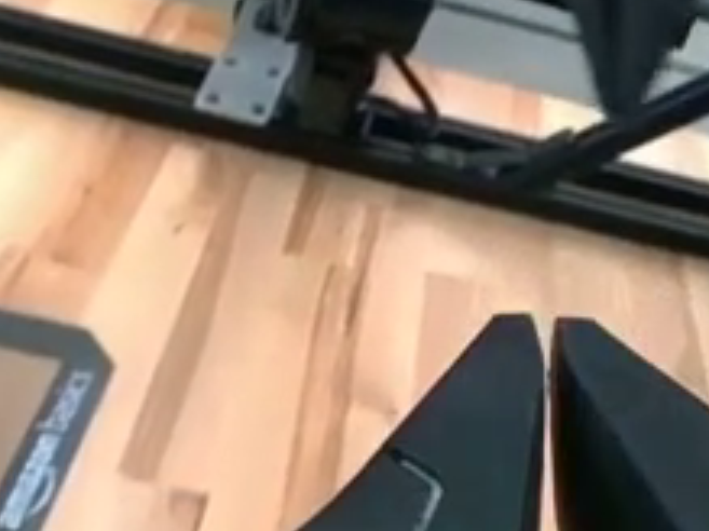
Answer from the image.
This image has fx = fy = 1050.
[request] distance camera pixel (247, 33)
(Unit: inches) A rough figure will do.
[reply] 31
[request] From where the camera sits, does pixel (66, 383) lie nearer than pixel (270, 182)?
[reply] yes
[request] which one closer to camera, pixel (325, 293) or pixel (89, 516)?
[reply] pixel (89, 516)
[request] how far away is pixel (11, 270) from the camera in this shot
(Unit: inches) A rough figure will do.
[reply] 23
